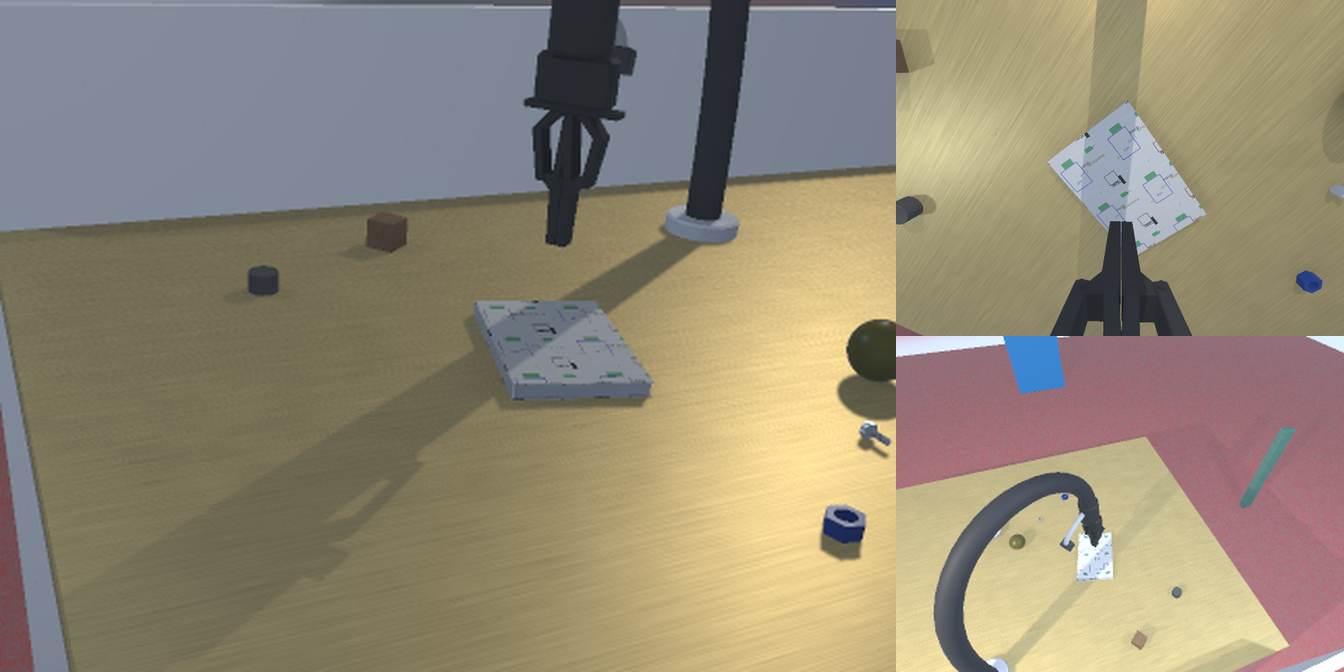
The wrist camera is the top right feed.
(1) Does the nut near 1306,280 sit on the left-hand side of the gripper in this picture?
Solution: No
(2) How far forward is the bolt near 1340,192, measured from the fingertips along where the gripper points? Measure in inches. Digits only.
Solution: 3.6
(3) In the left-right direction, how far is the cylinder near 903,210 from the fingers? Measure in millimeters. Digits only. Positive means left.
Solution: +281
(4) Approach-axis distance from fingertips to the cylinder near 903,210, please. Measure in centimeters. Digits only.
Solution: 8.1
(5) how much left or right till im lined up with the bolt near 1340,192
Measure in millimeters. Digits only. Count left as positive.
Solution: -282
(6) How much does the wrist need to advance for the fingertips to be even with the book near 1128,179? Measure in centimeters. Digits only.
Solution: 8.8
